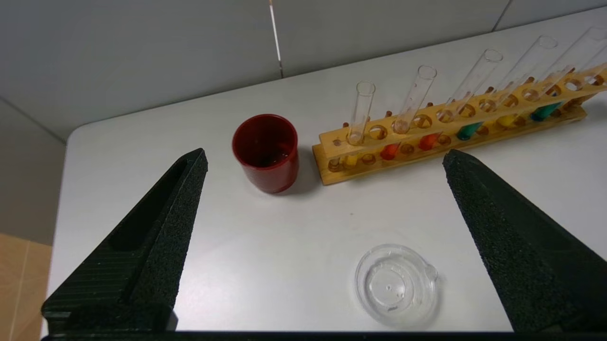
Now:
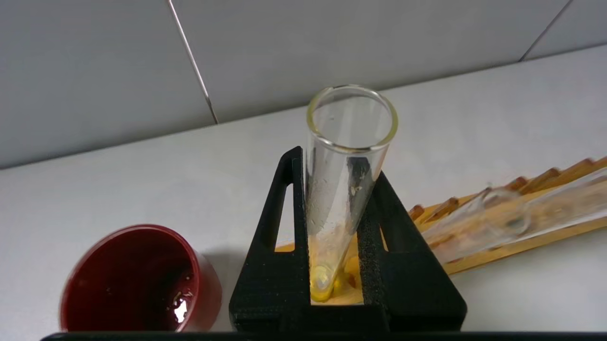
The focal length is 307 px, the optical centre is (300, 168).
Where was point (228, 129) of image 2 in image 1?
[293, 80]
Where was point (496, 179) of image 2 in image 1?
hidden
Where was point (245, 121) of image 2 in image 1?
[303, 74]
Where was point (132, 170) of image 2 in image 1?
[235, 104]
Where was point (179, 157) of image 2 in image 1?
[263, 96]
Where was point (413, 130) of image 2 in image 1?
[414, 77]
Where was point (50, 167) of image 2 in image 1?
[185, 104]
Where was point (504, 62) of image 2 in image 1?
[481, 31]
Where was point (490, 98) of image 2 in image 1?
[468, 56]
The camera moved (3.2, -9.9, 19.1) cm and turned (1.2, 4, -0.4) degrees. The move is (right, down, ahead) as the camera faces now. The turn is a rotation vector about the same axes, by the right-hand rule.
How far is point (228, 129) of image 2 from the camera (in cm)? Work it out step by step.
Match in image 1: (293, 80)
Lens distortion: small
Corrected for the turn = (293, 80) rotated by (-1.2, -4, 0.4) degrees = (272, 86)
Shift in x = 272 - 228 = 44 px
Pixels from centre = 272 - 300 = -28 px
Depth = (focal length * move right - pixels from centre * move ahead) / shift = (307 * 3.2 - (-28) * 19.1) / 44 = (982.4 - (-534.8)) / 44 = 1517.2 / 44 = 34.5 cm
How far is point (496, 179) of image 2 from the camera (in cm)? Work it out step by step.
Match in image 1: hidden, so can't triangulate
Depth by eye ~ 31.3 cm
